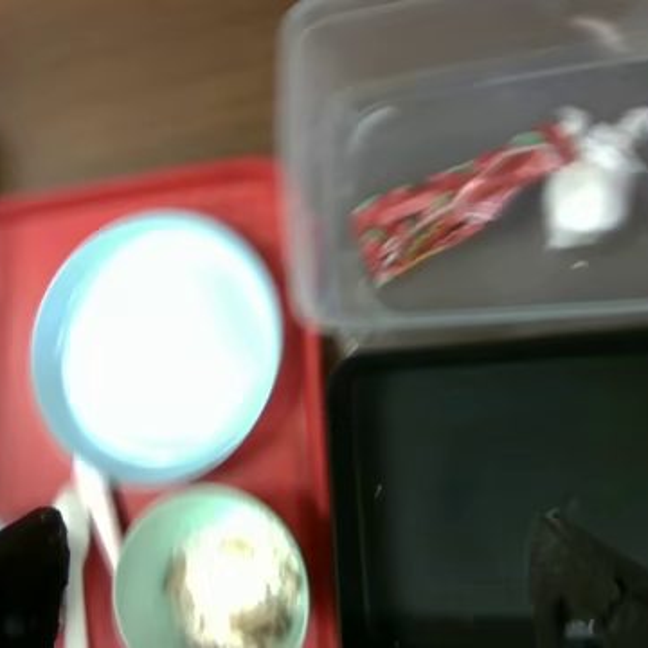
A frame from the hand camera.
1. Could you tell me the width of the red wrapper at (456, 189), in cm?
Maybe 4.1 cm.
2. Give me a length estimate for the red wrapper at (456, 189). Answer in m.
It measures roughly 0.139 m.
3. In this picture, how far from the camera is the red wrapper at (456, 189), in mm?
About 356 mm from the camera.
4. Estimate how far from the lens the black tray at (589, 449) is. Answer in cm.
About 33.7 cm from the camera.
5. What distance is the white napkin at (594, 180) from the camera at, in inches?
It's about 12.7 in away.
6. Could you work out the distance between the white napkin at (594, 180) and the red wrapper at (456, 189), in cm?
roughly 7.6 cm
